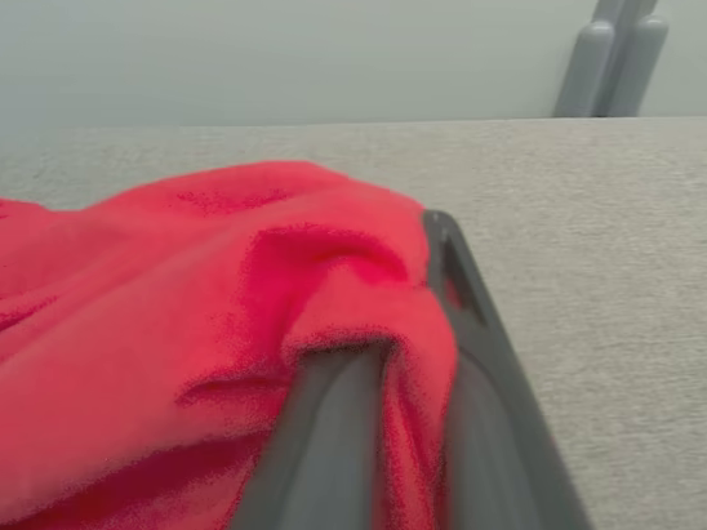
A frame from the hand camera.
**What's the distance to the spot at pixel x=667, y=357 from the camera position?
[A] 31.5 cm
[B] 22.1 cm
[C] 15.4 cm
[D] 45.0 cm**
[B]

**Verify: the spot at pixel x=488, y=239 has smaller depth from the camera than the spot at pixel x=373, y=146.
[A] No
[B] Yes**
[B]

**In this image, which is closer: the spot at pixel x=607, y=458 or the spot at pixel x=545, y=222?
[A] the spot at pixel x=545, y=222
[B] the spot at pixel x=607, y=458**
[B]

**What is the direct line distance between the spot at pixel x=545, y=222 and the spot at pixel x=281, y=23?
[A] 226.7 cm
[B] 68.3 cm
[C] 37.5 cm
[D] 124.4 cm**
[C]

**Between the spot at pixel x=281, y=23 and the spot at pixel x=418, y=174, which is at greater depth?
[A] the spot at pixel x=281, y=23
[B] the spot at pixel x=418, y=174**
[A]

**Not the pixel distance, the real one: how far is the spot at pixel x=373, y=146 from the spot at pixel x=488, y=239?
[A] 8.8 cm
[B] 5.3 cm
[C] 24.6 cm
[D] 14.7 cm**
[A]

